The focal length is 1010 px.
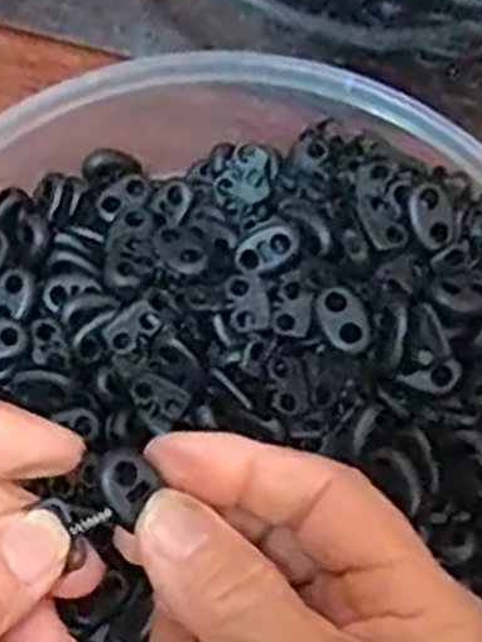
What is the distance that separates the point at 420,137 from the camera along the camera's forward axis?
335 mm

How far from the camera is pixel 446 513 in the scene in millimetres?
288

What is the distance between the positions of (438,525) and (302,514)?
0.07 meters

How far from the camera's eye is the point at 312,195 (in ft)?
1.05

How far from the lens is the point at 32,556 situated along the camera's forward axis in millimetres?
216

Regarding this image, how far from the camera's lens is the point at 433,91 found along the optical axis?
346 mm

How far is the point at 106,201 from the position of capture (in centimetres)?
34.0

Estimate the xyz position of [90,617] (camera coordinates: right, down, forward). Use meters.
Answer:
(-0.045, 0.089, 0.292)

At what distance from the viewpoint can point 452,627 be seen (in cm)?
21.3

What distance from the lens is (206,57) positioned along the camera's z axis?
33.4 cm

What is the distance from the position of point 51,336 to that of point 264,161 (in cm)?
9.0

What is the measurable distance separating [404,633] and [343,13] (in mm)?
191

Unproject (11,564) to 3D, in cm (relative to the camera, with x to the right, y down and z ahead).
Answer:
(-5.0, 5.3, 21.4)

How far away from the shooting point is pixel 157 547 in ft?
0.72

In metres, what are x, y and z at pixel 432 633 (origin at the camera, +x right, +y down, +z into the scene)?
(0.041, 0.067, 0.211)
